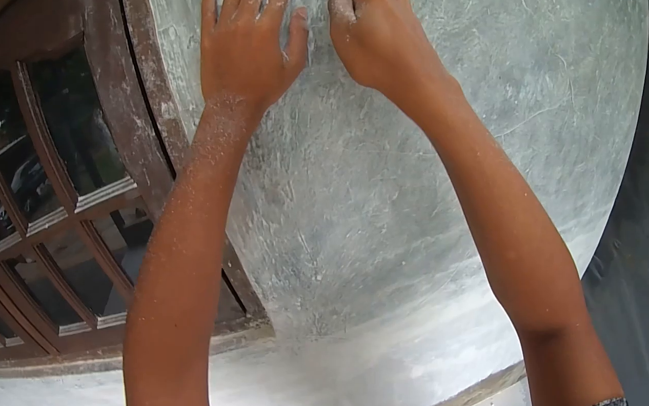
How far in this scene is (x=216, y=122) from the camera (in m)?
0.26

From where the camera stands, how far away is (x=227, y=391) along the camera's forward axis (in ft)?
1.92

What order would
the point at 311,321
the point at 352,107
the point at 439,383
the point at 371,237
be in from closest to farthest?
the point at 352,107, the point at 371,237, the point at 311,321, the point at 439,383

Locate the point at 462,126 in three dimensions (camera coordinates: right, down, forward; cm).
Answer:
(9.3, -5.3, 19.6)

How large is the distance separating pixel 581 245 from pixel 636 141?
12.93 inches

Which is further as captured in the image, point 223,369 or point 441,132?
point 223,369

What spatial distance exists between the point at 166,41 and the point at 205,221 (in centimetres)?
18.7

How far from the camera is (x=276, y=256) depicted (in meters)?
0.42

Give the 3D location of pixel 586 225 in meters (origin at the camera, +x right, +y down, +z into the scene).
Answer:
(0.655, 0.047, 0.586)

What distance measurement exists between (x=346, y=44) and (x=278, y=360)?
0.55m

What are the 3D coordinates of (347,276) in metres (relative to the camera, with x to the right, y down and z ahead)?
(0.034, 0.113, 0.472)

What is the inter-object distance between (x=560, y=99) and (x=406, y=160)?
0.30 meters

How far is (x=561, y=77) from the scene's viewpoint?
0.36 m

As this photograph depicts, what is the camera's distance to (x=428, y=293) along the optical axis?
54.3 centimetres

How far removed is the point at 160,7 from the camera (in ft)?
0.76

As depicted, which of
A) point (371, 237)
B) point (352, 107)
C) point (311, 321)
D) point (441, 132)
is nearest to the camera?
point (441, 132)

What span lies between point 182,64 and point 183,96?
0.111 feet

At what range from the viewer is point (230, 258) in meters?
0.45

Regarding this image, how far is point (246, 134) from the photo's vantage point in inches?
10.62

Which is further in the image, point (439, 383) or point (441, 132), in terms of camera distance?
point (439, 383)

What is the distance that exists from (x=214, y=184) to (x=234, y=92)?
85 mm

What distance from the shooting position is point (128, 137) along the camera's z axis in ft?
1.06
